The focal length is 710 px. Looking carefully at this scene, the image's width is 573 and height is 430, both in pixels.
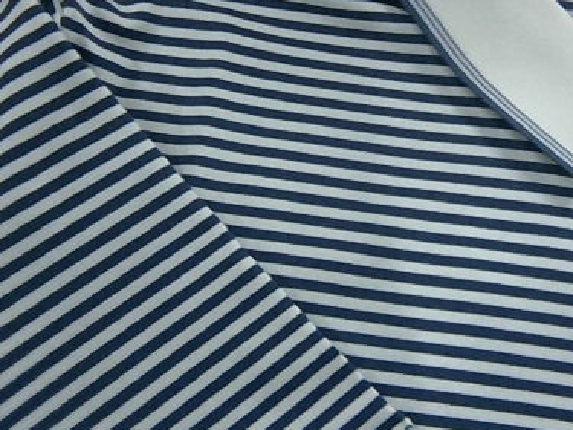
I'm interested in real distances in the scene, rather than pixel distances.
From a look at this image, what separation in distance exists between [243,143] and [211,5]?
4.6cm

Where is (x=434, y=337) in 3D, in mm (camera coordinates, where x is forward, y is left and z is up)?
(200, -42, -34)

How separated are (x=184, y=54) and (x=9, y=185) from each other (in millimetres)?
62

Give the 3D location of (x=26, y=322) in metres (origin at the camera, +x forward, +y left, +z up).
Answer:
(0.196, 0.067, -0.028)

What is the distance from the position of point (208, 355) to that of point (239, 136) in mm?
63

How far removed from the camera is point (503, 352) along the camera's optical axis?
19.9 cm

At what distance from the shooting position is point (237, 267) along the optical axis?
0.656ft

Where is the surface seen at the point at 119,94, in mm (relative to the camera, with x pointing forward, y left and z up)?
(214, 49, 36)

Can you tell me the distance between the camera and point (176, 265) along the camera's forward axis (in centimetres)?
20.0

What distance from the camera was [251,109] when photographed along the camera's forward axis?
0.707ft

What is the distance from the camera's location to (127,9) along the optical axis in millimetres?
219

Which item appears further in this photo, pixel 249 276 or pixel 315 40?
pixel 315 40

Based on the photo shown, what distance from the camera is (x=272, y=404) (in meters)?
0.192

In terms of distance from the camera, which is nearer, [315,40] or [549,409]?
[549,409]

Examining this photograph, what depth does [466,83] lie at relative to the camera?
21.3cm

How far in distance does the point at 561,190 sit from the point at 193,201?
110mm

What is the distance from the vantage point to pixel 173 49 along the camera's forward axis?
218 mm

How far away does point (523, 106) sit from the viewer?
0.693 feet

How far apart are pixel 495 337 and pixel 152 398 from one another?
0.095 meters

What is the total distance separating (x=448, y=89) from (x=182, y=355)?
0.111 m

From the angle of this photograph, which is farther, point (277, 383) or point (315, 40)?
point (315, 40)
